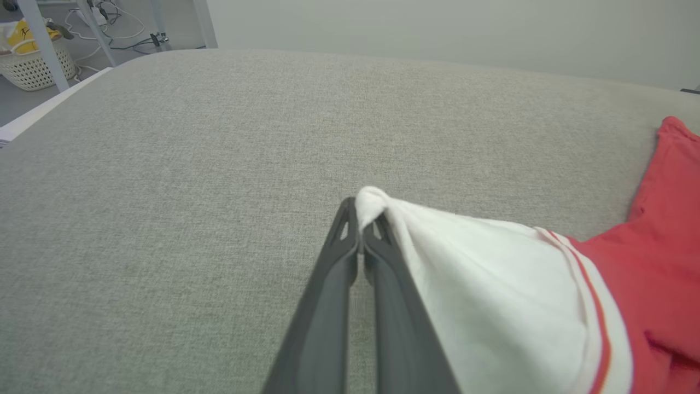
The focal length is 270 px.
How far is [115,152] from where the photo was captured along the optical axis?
0.210 m

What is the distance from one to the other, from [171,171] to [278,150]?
0.263 feet

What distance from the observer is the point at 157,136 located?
0.735 feet

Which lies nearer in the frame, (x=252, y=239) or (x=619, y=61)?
(x=252, y=239)

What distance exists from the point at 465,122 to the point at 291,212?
18.6cm

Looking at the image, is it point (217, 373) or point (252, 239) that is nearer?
point (217, 373)

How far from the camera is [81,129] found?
234 mm

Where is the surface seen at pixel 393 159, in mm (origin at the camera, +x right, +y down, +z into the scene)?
(34, -22, 214)

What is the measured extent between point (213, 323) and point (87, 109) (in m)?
0.277

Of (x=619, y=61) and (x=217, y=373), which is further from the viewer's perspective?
(x=619, y=61)

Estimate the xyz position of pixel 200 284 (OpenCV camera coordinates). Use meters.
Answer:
(-0.084, 0.055, 0.147)

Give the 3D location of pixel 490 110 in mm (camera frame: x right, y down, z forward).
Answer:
(145, -79, 275)

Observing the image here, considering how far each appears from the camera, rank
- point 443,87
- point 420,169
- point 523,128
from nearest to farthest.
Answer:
point 420,169, point 523,128, point 443,87

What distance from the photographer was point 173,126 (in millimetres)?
234

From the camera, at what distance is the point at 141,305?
0.138 metres

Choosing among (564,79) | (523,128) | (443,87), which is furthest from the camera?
(564,79)

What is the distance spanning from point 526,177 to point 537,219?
0.133 ft

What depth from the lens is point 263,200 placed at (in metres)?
0.184

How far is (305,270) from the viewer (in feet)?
0.507

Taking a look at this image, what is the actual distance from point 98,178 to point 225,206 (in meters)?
0.106

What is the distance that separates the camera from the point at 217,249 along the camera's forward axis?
16.0cm

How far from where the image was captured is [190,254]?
15.6 cm
